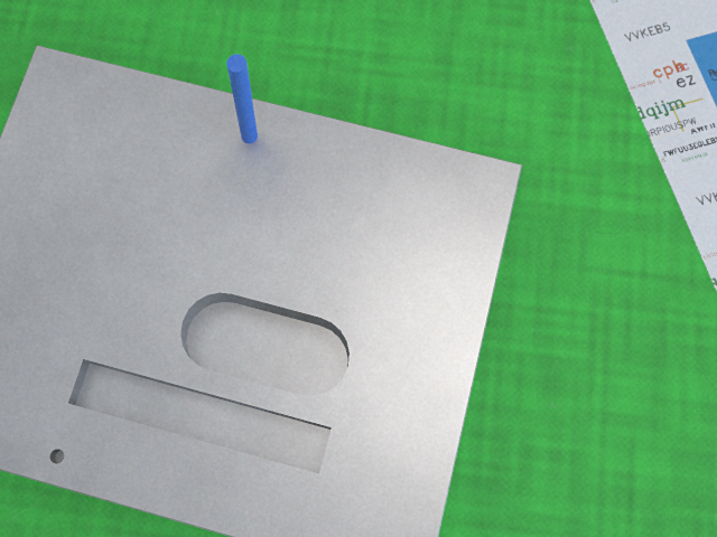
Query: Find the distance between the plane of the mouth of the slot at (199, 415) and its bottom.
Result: approx. 1 cm
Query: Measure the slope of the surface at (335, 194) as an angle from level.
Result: approx. 0°
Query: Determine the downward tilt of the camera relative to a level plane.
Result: approx. 74°
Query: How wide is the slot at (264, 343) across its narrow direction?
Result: approx. 3 cm
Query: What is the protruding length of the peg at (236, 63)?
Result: approx. 6 cm
